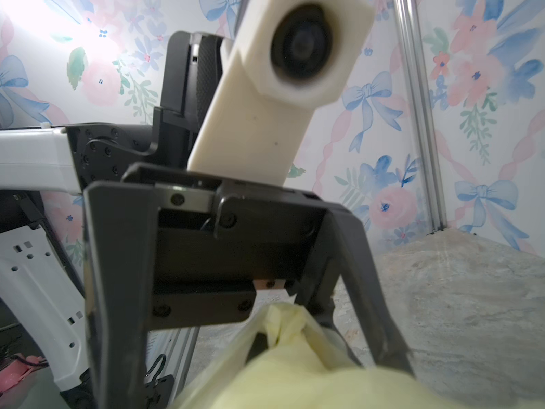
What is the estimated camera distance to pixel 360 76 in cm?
58.0

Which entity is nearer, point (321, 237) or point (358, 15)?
point (358, 15)

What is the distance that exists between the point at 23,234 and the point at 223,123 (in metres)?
0.360

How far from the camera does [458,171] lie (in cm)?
57.1

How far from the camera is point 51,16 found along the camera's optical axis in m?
0.490

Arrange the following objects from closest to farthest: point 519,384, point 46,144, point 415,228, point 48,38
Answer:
point 46,144, point 519,384, point 48,38, point 415,228

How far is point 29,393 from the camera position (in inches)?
21.23

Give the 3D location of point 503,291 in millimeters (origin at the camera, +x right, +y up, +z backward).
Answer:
(392, -138, -385)

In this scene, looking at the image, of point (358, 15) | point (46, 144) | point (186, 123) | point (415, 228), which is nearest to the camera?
point (358, 15)

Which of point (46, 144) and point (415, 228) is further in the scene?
point (415, 228)

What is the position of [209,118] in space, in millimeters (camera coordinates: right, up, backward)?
(-25, 31, -90)

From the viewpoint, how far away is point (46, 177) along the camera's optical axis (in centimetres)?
19.8

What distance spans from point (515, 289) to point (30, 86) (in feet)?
3.352

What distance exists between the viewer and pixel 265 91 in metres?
0.076

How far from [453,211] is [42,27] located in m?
1.054

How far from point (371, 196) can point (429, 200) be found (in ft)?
0.565

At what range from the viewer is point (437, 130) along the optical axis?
59.5cm

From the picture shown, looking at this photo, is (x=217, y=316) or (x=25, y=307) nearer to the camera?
(x=217, y=316)

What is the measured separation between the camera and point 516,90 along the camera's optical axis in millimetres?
413

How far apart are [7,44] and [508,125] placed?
103.7cm

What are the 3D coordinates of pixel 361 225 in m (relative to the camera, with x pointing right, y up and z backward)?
(0.039, -0.009, -0.100)

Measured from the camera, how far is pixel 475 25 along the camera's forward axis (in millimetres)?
442

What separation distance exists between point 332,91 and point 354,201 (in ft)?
1.961
